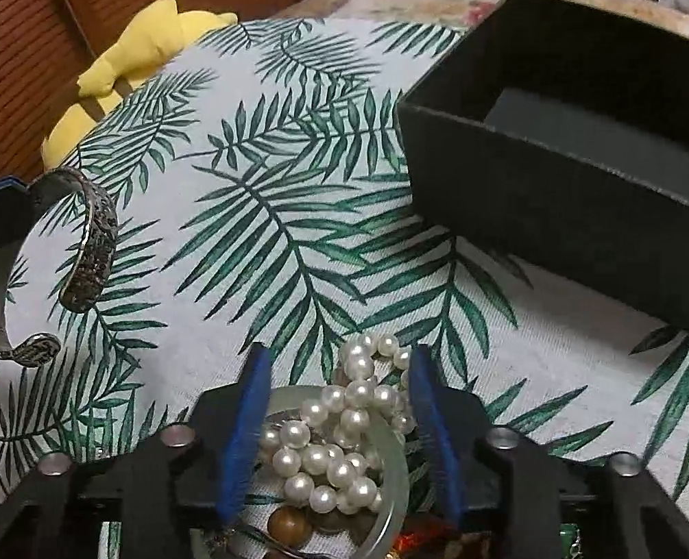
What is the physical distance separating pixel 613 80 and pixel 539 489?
0.667 ft

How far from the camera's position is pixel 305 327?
157 mm

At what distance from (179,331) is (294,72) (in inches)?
7.73

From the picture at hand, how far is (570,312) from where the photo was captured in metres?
0.137

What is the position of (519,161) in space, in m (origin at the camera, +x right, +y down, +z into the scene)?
(0.052, -0.034, 0.114)

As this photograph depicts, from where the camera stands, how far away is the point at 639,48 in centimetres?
14.7

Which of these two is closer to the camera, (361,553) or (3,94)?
(361,553)

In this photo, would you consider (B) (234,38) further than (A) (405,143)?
Yes

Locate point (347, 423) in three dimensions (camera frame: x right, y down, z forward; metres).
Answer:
(0.001, 0.037, 0.106)

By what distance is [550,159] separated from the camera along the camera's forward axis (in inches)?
4.19

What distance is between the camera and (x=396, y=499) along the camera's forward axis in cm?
9.5

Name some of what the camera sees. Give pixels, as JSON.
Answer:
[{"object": "pearl string", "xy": [336, 449]}, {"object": "black box", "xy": [603, 161]}, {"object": "silver cuff", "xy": [68, 257]}]

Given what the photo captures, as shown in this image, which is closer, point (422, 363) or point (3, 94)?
point (422, 363)

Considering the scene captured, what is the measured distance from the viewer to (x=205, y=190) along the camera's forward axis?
214 mm

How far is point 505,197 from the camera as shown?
0.430 feet

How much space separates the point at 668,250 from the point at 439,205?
8.7 cm

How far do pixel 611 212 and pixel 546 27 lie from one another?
0.132m

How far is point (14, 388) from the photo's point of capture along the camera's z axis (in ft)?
0.554
